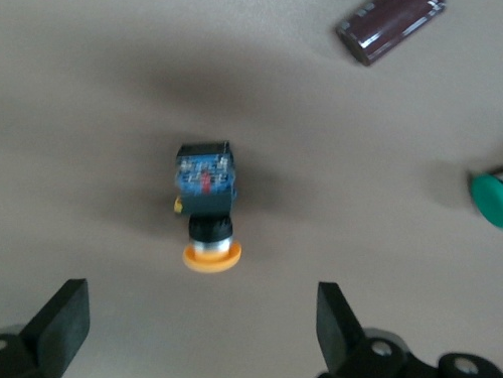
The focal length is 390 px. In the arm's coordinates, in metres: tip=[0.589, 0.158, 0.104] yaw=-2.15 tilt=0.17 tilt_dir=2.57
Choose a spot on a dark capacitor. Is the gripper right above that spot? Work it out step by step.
Dark capacitor: pixel (411, 1)
Spot straight below the gripper: (212, 207)
Gap right in the picture ≈ 0.111 m
Gap up in the picture ≈ 0.119 m
Picture right, in the arm's axes = (cos(yaw), sin(yaw)) = (cos(-2.15), sin(-2.15)) = (-0.547, -0.837)
Picture up, in the arm's axes = (-sin(yaw), cos(yaw)) = (0.837, -0.547)
Move = gap right * picture right + gap up * picture up = 0.111 * (-0.547, -0.837) + 0.119 * (0.837, -0.547) = (0.039, -0.158) m
New position = tip + move = (0.589, 0.158) + (0.039, -0.158) = (0.628, 0.000) m
Distance to move = sqrt(0.039^2 + (-0.158)^2) = 0.163 m
Lined up (within 0.02 m)? 0.163 >= 0.02, so no
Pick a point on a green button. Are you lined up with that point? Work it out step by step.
Green button: pixel (496, 200)
Spot straight below the gripper: (212, 207)
Gap right in the picture ≈ 0.183 m
Gap up in the picture ≈ -0.002 m
Picture right, in the arm's axes = (cos(yaw), sin(yaw)) = (cos(-2.15), sin(-2.15)) = (-0.547, -0.837)
Picture up, in the arm's axes = (-sin(yaw), cos(yaw)) = (0.837, -0.547)
Move = gap right * picture right + gap up * picture up = 0.183 * (-0.547, -0.837) + (-0.002) * (0.837, -0.547) = (-0.102, -0.152) m
New position = tip + move = (0.589, 0.158) + (-0.102, -0.152) = (0.487, 0.006) m
Distance to move = sqrt((-0.102)^2 + (-0.152)^2) = 0.183 m
Lined up (within 0.02 m)? 0.183 >= 0.02, so no
